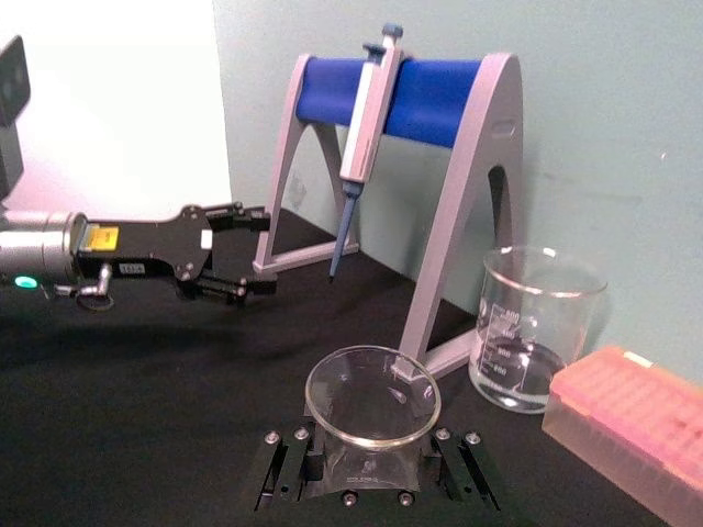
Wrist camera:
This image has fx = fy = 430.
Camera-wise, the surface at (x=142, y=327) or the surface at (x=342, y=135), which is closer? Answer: The surface at (x=142, y=327)
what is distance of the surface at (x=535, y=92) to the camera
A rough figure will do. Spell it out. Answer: Thirty-nine centimetres
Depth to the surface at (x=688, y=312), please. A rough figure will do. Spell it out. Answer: Thirty-three centimetres
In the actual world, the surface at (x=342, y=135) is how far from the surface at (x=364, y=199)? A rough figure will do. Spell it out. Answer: Ten centimetres
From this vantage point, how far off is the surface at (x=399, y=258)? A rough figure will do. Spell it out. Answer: Sixty centimetres
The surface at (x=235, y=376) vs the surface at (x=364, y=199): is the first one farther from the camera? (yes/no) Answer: No
